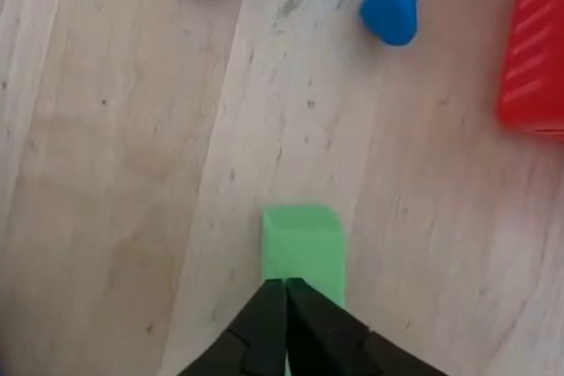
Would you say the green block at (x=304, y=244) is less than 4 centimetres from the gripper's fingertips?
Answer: yes
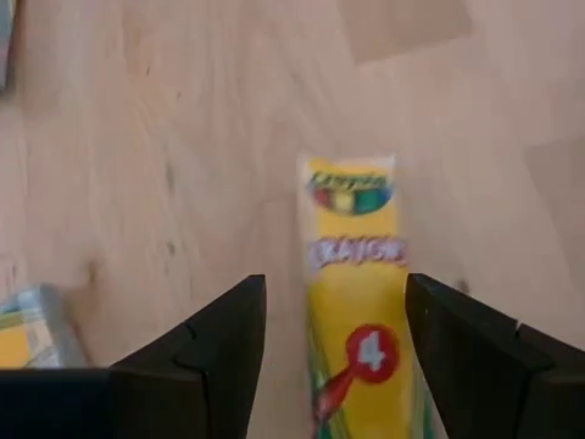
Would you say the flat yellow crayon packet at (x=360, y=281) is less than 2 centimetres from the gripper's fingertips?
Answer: yes
